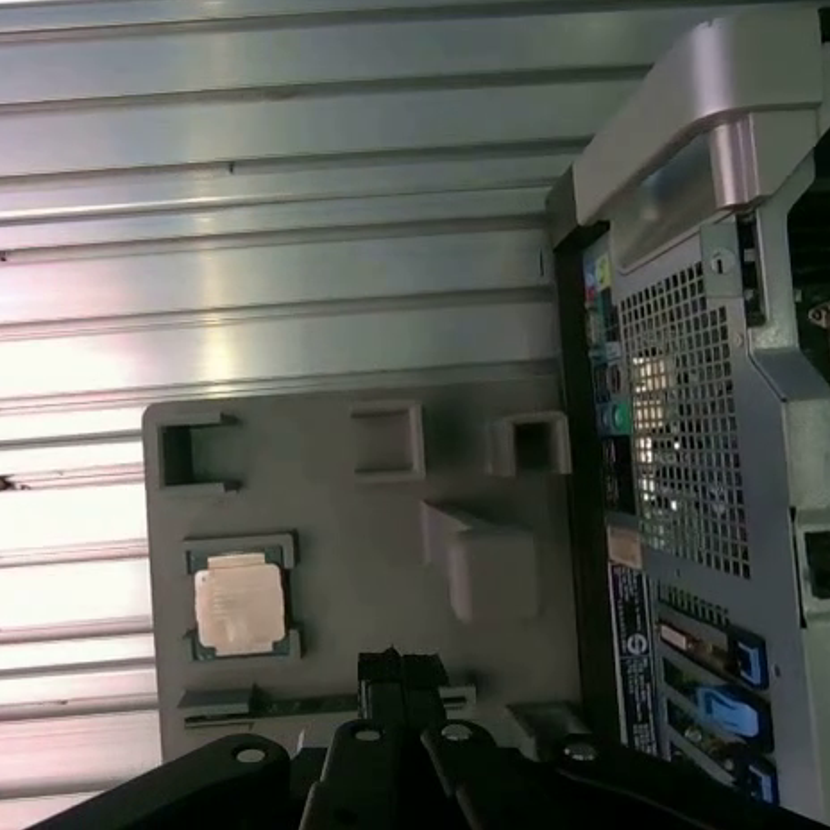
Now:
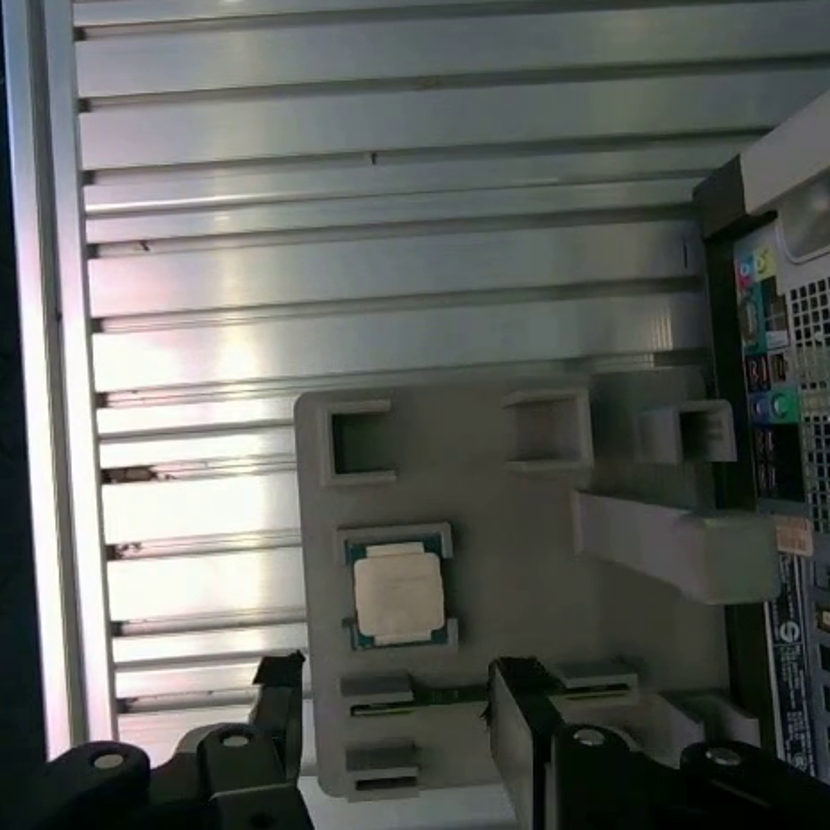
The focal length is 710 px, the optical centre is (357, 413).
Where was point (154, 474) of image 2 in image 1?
[9, 484]
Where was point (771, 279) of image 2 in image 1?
[608, 290]
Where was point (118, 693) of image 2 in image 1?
out of view
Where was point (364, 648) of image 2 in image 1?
[204, 659]
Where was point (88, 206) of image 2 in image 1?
out of view
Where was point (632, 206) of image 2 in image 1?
[489, 216]
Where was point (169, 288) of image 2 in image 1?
[24, 299]
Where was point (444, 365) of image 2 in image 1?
[297, 376]
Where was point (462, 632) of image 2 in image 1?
[304, 643]
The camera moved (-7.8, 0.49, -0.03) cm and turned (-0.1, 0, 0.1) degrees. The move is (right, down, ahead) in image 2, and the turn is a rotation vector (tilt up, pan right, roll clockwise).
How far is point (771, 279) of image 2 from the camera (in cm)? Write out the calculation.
In image 1: (608, 290)
Lens distortion: small
Without the rotation = (608, 290) rotated by (0.1, 0, -0.1) degrees = (608, 288)
Parallax in x = 608 - 771 = -163 px
Pixels from centre = 608 - 357 = 251 px
Depth = (focal length * move right - pixels from centre * move ahead) / parallax = (710 * (-7.8) - 251 * (-0.03)) / (-163) = (-5538 - (-7.53)) / (-163) = -5530.47 / (-163) = 33.9 cm
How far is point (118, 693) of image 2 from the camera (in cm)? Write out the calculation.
In image 1: out of view, so can't triangulate
Depth by eye ~ 36.5 cm
